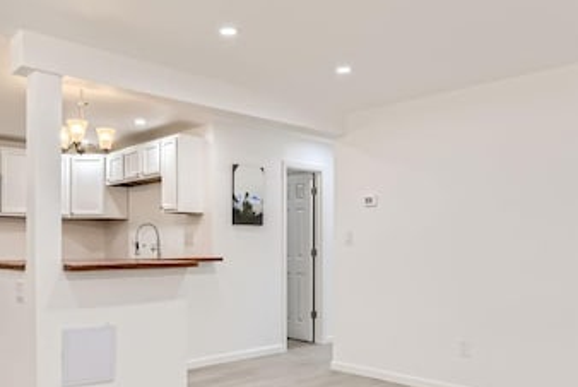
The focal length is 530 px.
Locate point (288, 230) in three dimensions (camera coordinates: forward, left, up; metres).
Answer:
(6.79, 0.03, -0.48)

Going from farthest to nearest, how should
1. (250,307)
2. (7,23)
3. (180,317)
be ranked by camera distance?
(250,307) → (180,317) → (7,23)

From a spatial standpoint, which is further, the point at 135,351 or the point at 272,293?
the point at 272,293

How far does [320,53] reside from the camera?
3691 mm

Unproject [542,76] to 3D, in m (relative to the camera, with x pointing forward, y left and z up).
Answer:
(4.14, -1.79, 0.81)

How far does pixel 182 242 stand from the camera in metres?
5.51

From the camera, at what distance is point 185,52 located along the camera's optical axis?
354cm

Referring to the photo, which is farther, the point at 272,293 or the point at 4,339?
the point at 272,293

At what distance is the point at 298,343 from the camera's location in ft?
21.0

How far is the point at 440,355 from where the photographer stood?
14.5 ft

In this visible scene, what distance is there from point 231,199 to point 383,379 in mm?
2235

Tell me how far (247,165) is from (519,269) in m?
2.73

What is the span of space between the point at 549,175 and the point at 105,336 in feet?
10.7

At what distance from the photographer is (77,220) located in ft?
21.0

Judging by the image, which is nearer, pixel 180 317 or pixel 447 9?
pixel 447 9

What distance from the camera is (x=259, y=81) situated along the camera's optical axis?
4196 millimetres

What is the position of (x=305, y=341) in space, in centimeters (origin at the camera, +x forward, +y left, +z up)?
(650, -19, -183)

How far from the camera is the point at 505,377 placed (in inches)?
160

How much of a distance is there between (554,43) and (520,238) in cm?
135

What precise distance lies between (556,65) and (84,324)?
11.9 ft

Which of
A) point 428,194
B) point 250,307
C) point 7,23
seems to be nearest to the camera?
point 7,23

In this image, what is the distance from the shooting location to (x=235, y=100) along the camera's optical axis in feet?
14.0

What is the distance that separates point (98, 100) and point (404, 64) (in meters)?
2.44
